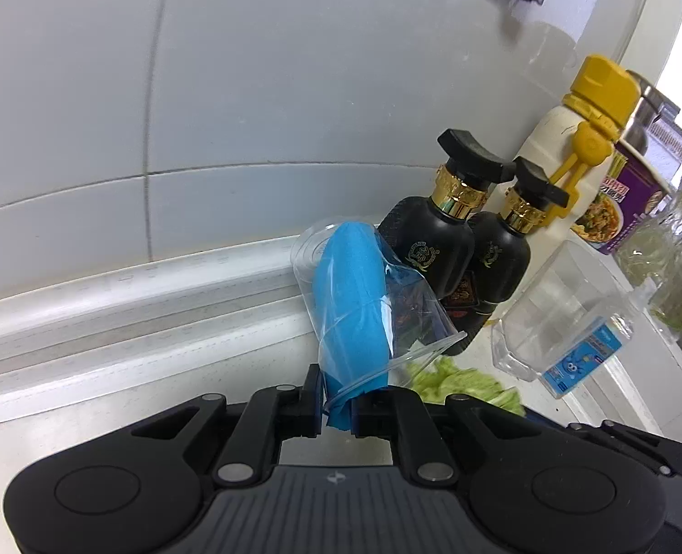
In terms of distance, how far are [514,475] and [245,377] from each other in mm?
171

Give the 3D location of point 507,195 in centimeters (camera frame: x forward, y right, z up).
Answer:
(19.9, 11.1, 5.5)

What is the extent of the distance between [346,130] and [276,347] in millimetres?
141

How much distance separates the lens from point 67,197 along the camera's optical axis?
4.05 inches

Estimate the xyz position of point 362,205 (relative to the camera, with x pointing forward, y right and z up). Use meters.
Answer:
(0.215, 0.014, 0.046)

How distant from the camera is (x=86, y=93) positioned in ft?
0.27

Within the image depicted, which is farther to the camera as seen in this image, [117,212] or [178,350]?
[178,350]

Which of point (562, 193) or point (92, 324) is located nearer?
point (92, 324)

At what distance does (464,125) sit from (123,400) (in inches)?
11.01

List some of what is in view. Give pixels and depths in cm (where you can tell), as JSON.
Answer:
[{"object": "table", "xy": [111, 399], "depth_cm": 14.9}, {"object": "clear plastic cup", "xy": [361, 304]}]

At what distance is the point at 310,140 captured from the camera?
15.7cm

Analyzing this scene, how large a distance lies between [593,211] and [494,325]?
0.497 feet

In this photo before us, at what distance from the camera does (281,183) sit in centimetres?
16.8

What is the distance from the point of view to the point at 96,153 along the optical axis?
0.329 ft

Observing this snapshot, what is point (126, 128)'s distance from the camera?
102 millimetres

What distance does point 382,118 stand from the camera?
0.17 metres

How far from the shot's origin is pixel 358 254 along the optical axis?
132 millimetres

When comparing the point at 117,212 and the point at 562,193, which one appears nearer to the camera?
the point at 117,212
